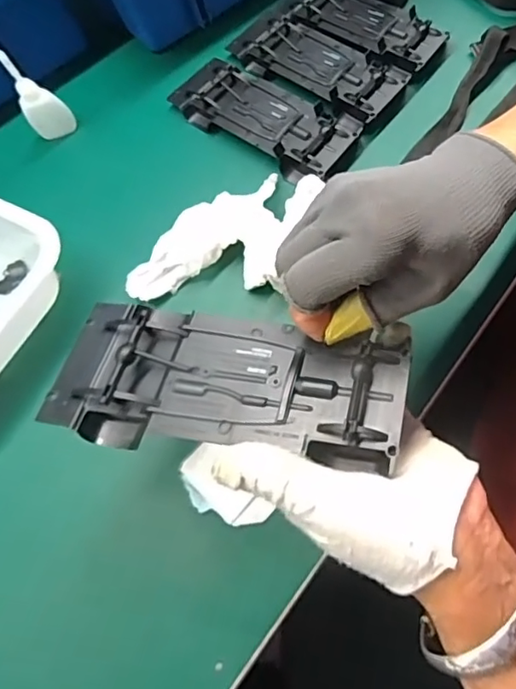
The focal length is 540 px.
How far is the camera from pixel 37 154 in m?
0.56

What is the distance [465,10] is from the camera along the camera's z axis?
19.34 inches

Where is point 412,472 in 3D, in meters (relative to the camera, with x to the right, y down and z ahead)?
(0.080, 0.061, 0.285)

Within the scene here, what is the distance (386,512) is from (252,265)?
0.23m

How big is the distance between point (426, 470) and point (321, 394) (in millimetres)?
66

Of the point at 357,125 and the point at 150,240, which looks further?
the point at 150,240

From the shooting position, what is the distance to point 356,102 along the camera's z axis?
18.26 inches

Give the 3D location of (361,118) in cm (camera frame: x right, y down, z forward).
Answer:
(9.7, -21.6, 47.5)

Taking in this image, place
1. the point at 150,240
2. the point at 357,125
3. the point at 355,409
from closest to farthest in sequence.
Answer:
the point at 355,409 → the point at 357,125 → the point at 150,240

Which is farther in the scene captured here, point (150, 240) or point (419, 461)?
point (150, 240)

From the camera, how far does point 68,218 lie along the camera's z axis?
1.868 feet

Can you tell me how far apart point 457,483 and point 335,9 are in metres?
0.48

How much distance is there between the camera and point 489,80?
0.45 metres

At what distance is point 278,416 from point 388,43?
396 millimetres

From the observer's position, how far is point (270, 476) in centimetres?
27.9

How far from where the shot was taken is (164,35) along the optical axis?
54.2cm

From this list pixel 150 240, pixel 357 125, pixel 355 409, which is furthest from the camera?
pixel 150 240

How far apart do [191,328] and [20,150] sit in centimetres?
34.9

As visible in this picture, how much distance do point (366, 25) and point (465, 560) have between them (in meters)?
0.49

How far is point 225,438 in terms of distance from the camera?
0.30 meters

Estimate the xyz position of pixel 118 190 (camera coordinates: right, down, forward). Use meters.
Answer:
(-0.138, -0.163, 0.572)

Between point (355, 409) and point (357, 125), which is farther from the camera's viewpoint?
point (357, 125)

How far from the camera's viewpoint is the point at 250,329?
1.063 ft
